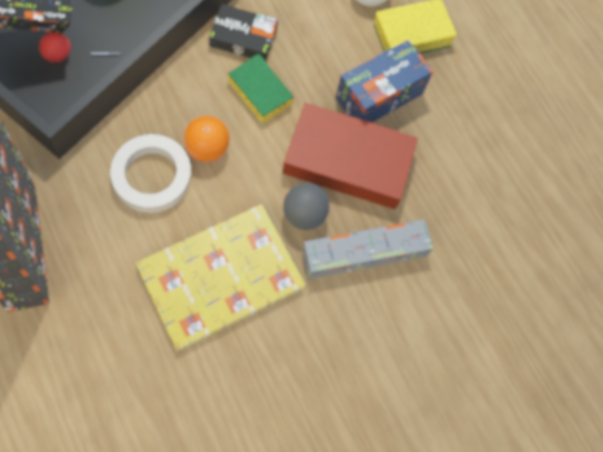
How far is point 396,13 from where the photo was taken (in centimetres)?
132.5

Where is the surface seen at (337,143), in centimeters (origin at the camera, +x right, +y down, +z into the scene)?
(5.2, -12.2, 123.2)

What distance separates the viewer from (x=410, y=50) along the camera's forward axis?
126.1cm

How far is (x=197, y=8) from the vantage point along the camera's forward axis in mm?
1266

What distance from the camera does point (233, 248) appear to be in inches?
46.94

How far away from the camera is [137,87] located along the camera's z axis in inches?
50.44

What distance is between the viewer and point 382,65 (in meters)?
1.248

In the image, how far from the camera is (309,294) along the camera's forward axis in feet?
3.929

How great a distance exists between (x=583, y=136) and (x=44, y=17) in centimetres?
83.2

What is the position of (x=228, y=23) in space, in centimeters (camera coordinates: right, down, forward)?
(-11.4, -31.6, 130.1)

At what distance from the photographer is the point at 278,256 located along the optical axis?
1194mm

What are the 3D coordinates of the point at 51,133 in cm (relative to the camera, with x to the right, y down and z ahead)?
(-34.6, -12.8, 116.5)

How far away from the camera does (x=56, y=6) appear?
1.186m
